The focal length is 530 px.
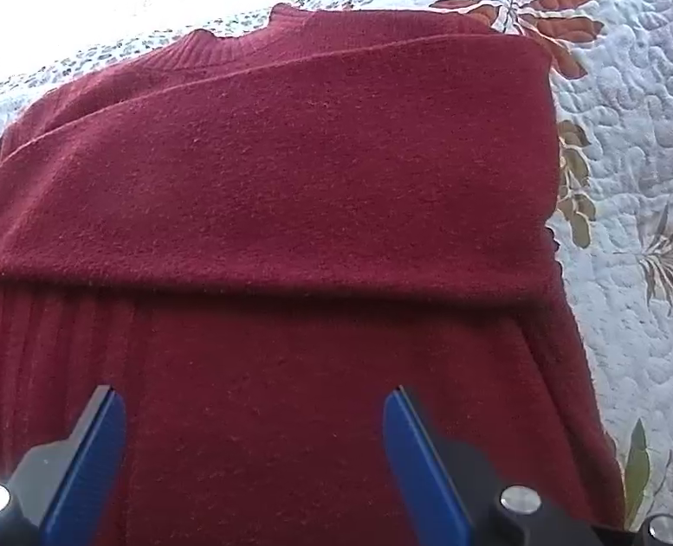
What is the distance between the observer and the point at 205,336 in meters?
0.25

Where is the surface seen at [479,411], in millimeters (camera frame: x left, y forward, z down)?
(-66, 230, 62)

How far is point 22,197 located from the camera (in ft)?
1.04

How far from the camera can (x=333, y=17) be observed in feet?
1.10

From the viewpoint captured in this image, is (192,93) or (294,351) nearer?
(294,351)

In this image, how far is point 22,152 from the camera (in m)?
0.33

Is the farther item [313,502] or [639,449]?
[639,449]

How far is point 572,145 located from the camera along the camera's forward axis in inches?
13.56

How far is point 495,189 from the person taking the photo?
0.849 feet

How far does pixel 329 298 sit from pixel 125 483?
5.28 inches

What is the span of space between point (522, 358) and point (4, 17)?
54.85 inches

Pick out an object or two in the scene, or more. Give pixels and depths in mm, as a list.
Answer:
- red sweater [254,220]: 268 mm

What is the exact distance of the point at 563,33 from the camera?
1.190ft

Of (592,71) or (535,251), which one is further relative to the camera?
(592,71)

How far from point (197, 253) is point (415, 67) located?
0.16 meters

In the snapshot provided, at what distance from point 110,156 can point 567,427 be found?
0.29m

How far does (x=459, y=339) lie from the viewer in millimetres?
243

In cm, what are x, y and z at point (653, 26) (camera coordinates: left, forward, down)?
(-27.2, 35.1, -19.9)
